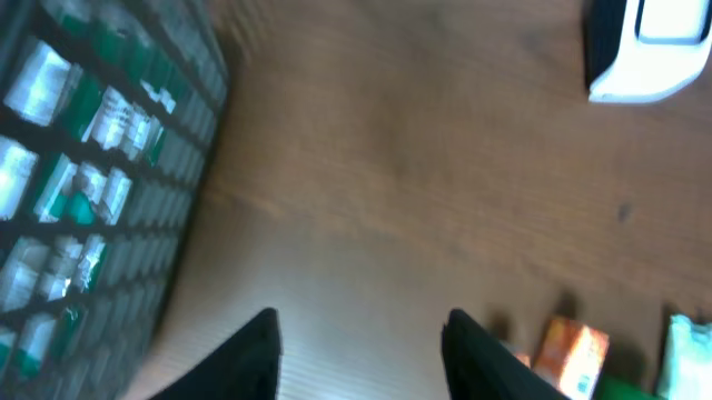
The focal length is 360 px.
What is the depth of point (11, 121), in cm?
11.9
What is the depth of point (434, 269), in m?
0.363
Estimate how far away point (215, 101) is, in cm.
31.4
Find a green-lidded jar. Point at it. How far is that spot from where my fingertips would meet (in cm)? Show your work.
Where the fingertips would meet: at (354, 328), depth ≈ 9.5 cm
Green-lidded jar: at (60, 170), depth ≈ 14.7 cm
Ahead = object depth - fingertip depth = 14.7 - 9.5 = 5.2 cm
Right of the fingertips ≈ -12.2 cm
Down from the fingertips ≈ -4.6 cm
Distance = sqrt(ahead^2 + right^2 + down^2) = sqrt(5.2^2 + (-12.2)^2 + (-4.6)^2) = 14.0 cm
